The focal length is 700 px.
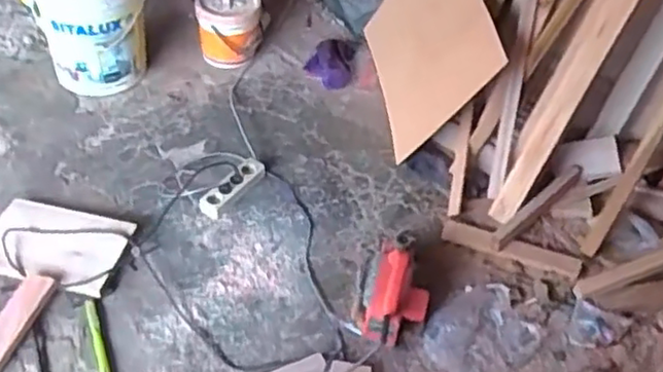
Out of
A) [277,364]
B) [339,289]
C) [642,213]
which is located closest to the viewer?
[277,364]

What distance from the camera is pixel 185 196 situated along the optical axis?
1.740m

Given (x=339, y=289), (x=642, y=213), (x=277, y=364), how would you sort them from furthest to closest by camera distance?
(x=642, y=213), (x=339, y=289), (x=277, y=364)

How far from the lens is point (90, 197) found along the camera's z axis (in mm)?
1771

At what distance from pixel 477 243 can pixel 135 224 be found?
853mm

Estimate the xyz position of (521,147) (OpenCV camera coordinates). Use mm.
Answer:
(504, -104, 1854)

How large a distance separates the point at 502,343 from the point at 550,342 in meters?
0.111

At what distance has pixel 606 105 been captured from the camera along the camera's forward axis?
6.207ft

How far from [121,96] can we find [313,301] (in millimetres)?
889

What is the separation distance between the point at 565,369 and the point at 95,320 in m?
1.043

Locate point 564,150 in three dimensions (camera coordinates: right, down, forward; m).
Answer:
(0.634, -0.098, 1.903)

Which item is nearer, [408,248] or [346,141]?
[408,248]

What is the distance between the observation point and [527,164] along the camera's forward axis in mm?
1836

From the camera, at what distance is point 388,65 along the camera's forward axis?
218.2cm

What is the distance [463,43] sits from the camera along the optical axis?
193.3 cm

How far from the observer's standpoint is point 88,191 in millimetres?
1791

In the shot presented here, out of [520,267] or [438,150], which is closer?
[520,267]

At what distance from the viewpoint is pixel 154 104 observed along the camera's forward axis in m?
2.036

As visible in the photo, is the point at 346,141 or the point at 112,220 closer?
the point at 112,220

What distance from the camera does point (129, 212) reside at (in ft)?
5.744

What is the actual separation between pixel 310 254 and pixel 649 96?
1.001m

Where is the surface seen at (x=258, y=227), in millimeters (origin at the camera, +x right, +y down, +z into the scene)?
(-184, 104, 1765)

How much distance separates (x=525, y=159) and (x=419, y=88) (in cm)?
36.9
